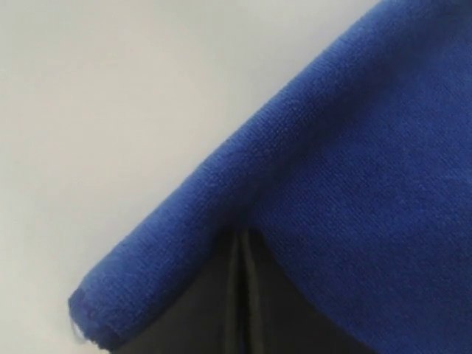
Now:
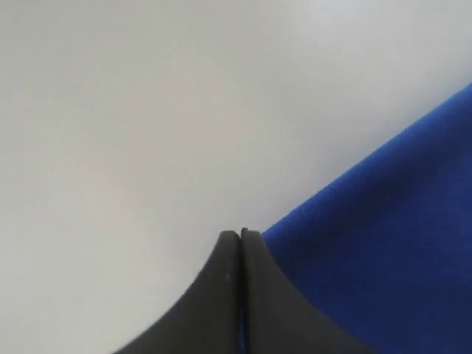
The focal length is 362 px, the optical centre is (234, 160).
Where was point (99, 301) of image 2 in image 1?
out of view
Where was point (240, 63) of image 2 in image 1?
out of view
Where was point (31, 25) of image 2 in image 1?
out of view
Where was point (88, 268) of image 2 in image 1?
out of view
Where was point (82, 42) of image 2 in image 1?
out of view
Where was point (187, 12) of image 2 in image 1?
out of view
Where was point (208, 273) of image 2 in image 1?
on the gripper
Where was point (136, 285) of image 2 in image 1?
out of view
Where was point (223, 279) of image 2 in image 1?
on the gripper
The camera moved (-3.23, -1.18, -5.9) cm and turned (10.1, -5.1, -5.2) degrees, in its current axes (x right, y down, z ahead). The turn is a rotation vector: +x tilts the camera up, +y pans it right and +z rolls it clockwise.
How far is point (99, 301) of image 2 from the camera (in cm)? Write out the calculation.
In image 1: out of view, so can't triangulate
Depth ~ 19.3 cm
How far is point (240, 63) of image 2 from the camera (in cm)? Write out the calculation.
In image 1: out of view, so can't triangulate
Depth ~ 22.1 cm
